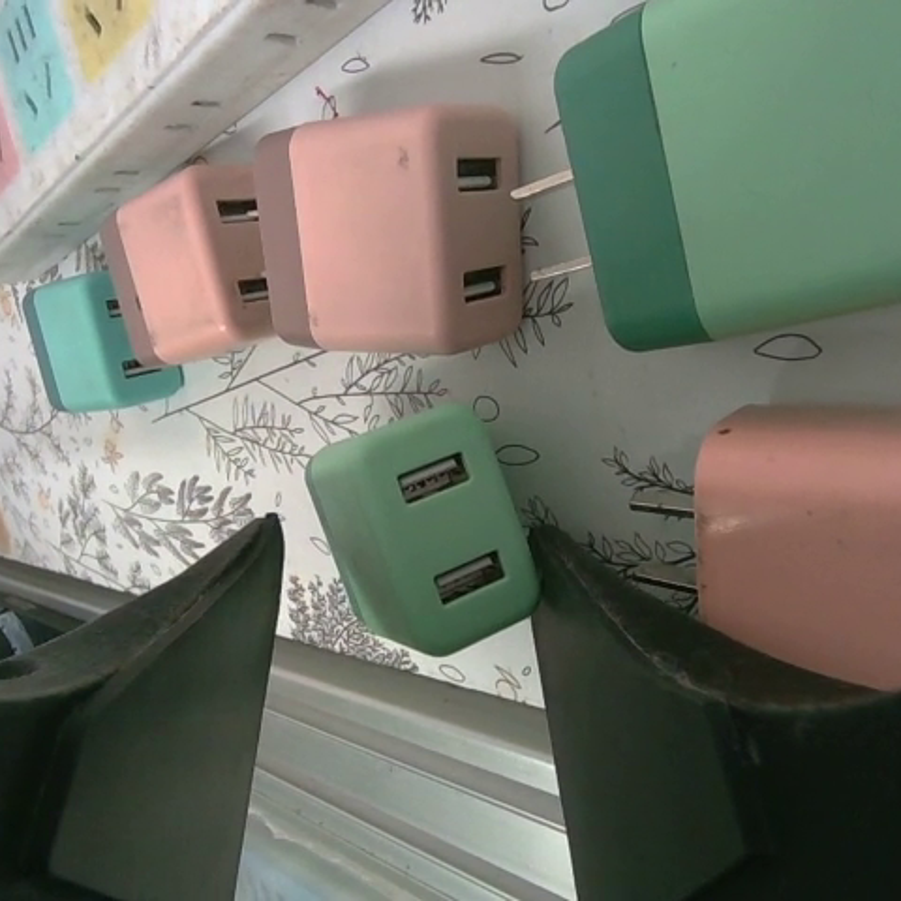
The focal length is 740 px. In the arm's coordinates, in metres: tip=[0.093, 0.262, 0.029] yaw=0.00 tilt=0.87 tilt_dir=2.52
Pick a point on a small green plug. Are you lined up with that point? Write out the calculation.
Small green plug: pixel (419, 528)
Where the gripper would land, going straight down: (404, 542)
Offset right in the picture ~ 0.016 m
Offset up in the picture ~ 0.015 m
Picture right, in the arm's axes = (cos(yaw), sin(yaw)) = (cos(0.00), sin(0.00)) = (1.000, 0.000)
Picture up, in the arm's axes = (-sin(yaw), cos(yaw)) = (0.000, 1.000)
Move = offset right * picture right + offset up * picture up = 0.016 * (1.000, 0.000) + 0.015 * (0.000, 1.000) = (0.016, 0.015) m
Target = tip + move = (0.093, 0.262) + (0.016, 0.015) = (0.109, 0.277) m
Length of the move = sqrt(0.016**2 + 0.015**2) = 0.022 m
Lined up (within 0.02 m)? 0.022 >= 0.02, so no
